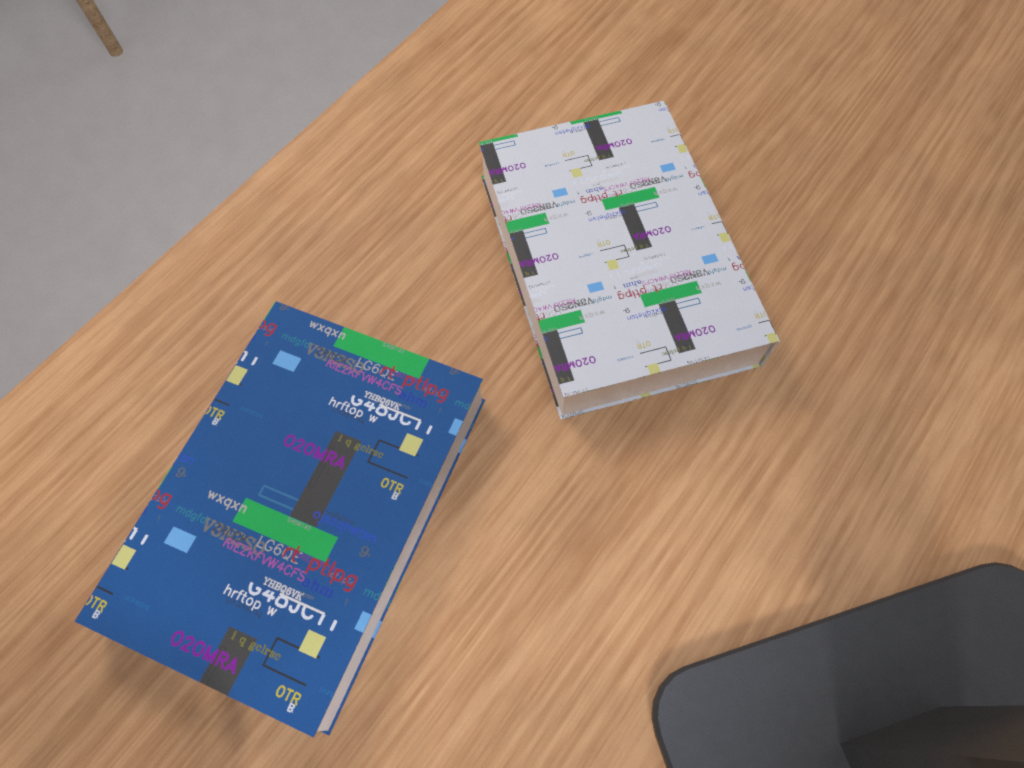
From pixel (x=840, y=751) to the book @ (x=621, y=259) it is 28.1 centimetres.
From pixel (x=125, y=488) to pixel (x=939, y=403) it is 47.8 centimetres.
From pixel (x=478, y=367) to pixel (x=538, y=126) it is 19.5 centimetres.
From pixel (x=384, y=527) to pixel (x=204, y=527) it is 9.3 centimetres.
